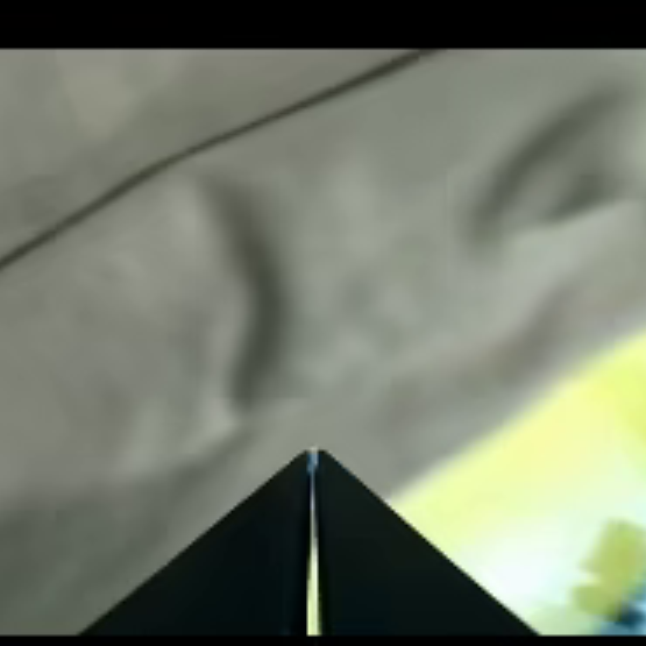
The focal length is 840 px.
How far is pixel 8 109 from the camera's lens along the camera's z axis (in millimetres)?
181

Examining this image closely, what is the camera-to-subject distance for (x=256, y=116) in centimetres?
21.2

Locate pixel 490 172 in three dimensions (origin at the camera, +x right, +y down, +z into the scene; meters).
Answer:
(0.051, -0.046, 0.259)

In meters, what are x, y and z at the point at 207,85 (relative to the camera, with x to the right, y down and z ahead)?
(-0.027, -0.057, 0.202)

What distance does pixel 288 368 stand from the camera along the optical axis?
248 mm

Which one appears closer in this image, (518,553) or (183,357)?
(183,357)

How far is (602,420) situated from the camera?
34.9 cm

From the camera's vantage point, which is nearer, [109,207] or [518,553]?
[109,207]

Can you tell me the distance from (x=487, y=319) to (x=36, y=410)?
0.493 ft

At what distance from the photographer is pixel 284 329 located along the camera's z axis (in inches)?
9.49

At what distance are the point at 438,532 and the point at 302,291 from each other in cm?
12.7

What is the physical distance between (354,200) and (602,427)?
175mm

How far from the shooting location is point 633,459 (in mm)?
374

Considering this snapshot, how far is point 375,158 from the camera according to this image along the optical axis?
23.4 cm

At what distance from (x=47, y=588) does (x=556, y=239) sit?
7.74 inches

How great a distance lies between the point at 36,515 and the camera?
0.720 feet

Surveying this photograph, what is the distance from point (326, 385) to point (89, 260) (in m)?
0.087

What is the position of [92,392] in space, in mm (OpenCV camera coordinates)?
(-59, 18, 215)

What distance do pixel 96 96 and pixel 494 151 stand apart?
0.400 feet

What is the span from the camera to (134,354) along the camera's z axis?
0.712ft

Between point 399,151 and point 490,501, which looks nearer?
point 399,151
